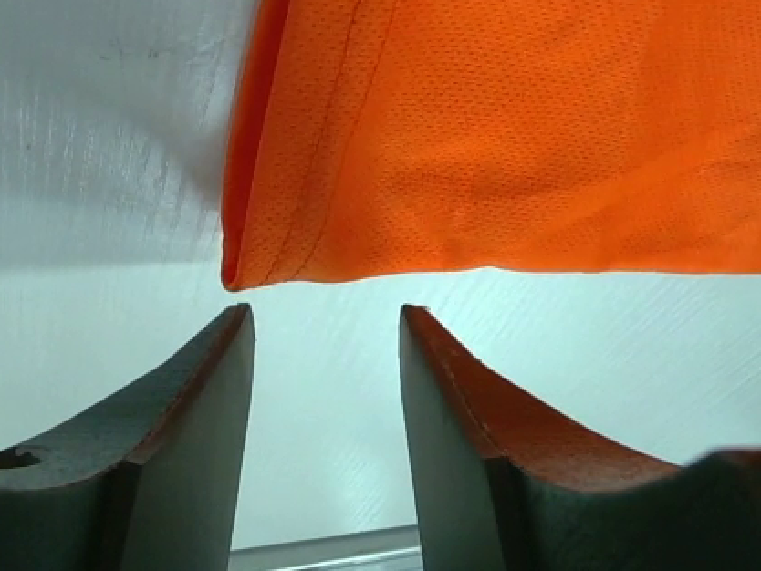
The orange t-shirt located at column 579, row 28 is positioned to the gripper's right.
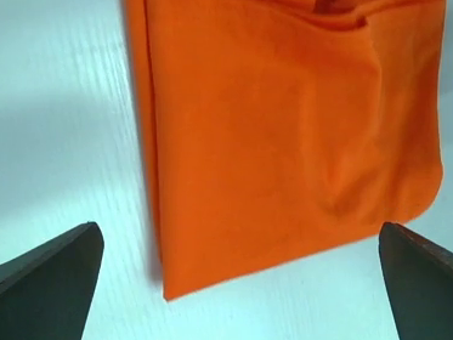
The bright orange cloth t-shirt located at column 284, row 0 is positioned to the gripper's right.
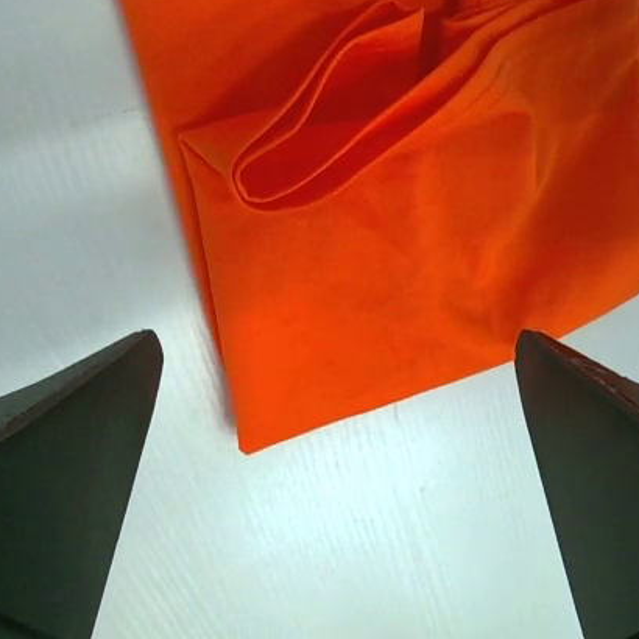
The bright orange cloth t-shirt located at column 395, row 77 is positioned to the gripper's right.
